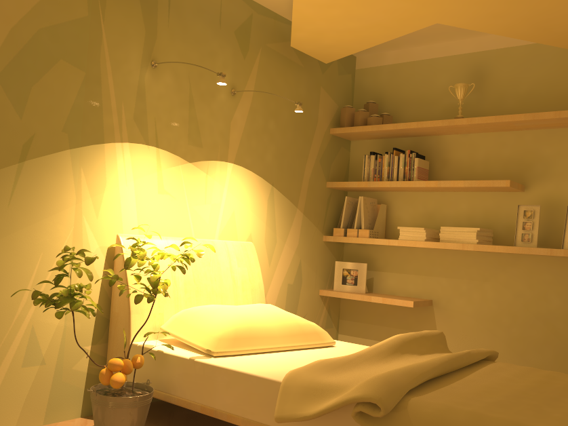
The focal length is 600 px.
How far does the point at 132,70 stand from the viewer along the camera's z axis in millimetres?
3056

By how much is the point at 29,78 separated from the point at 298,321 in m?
1.70

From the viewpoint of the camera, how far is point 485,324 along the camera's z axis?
398 centimetres

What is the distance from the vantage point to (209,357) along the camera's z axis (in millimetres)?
2607

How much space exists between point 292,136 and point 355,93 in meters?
0.89

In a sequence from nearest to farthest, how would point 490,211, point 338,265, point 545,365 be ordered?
point 545,365 → point 490,211 → point 338,265

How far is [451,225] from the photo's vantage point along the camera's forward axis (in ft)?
13.7

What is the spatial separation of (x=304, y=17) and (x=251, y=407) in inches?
83.3

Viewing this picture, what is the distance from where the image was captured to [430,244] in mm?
3942

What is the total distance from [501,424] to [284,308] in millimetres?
2437

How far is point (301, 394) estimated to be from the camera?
2121 mm

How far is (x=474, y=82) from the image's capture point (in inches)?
164

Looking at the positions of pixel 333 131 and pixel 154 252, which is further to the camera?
pixel 333 131

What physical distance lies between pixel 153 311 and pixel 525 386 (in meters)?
1.71

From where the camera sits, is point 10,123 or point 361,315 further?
point 361,315

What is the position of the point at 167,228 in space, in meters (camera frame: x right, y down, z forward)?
(-0.64, 0.09, 3.26)

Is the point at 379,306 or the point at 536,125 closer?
the point at 536,125

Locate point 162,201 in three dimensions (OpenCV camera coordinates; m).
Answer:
(-0.66, -0.06, 3.23)

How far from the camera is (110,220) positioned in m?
2.97

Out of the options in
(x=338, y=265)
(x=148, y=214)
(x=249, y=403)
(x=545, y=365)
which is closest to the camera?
(x=249, y=403)

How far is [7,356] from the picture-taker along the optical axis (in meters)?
2.56

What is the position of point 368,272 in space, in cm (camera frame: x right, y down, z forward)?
(64, 45, 455)

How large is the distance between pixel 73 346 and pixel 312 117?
2.33m
